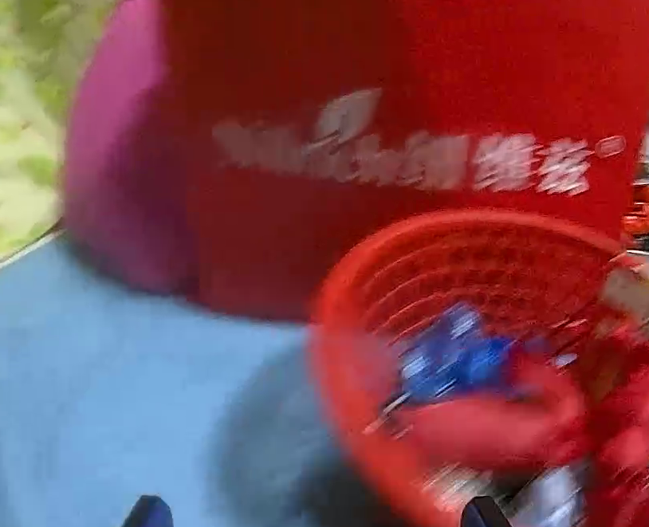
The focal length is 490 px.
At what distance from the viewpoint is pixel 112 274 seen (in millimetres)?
556

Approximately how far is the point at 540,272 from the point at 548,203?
0.048 meters

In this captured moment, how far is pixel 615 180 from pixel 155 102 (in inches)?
15.60

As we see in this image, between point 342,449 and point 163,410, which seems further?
point 163,410

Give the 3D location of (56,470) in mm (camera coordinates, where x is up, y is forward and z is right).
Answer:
(-143, 299, -201)

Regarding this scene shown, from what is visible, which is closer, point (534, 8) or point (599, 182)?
point (534, 8)

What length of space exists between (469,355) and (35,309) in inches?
18.92

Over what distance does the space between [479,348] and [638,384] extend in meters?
0.105

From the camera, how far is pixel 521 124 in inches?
10.97

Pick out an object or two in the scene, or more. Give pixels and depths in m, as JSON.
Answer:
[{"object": "bench", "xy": [35, 387], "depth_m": 0.381}]

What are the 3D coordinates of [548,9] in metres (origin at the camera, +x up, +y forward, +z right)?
(0.154, 0.235, 0.126)

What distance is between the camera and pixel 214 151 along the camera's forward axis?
34.5cm

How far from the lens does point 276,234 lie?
369 millimetres

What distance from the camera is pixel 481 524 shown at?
9.1 cm

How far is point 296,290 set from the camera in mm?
398

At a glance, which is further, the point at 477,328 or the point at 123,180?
the point at 123,180

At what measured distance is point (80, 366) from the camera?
0.403 m

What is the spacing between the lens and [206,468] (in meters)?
0.304
